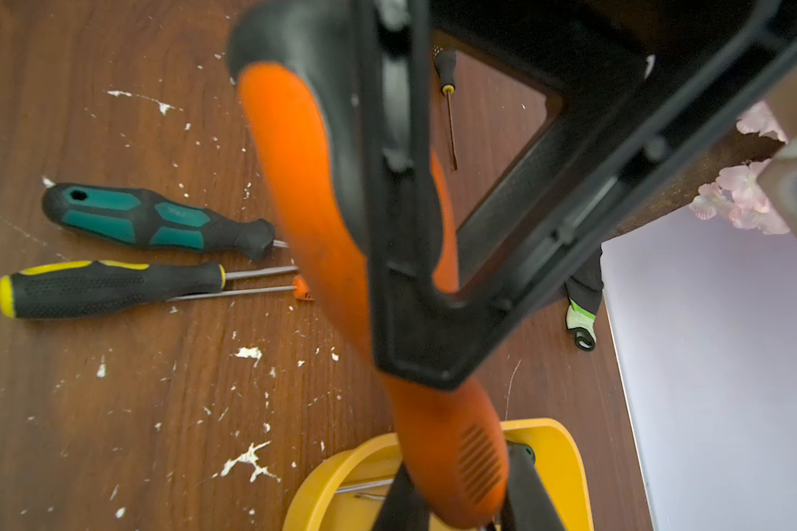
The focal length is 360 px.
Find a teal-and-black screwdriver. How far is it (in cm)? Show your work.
Position in the image: (154, 224)
Edges: (153, 248), (163, 196)
Size in pixels = sqrt((163 - 153)^2 + (248 - 196)^2) = 53 px
True size ≈ 3.0 cm
Distance = focal length * true size / size in pixels = 360 * 3.0 / 53 = 20.4 cm
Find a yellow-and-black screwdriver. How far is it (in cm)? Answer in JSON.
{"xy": [103, 287], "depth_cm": 18.7}
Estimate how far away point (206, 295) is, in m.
0.236
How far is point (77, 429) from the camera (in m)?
0.181
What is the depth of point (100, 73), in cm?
24.0
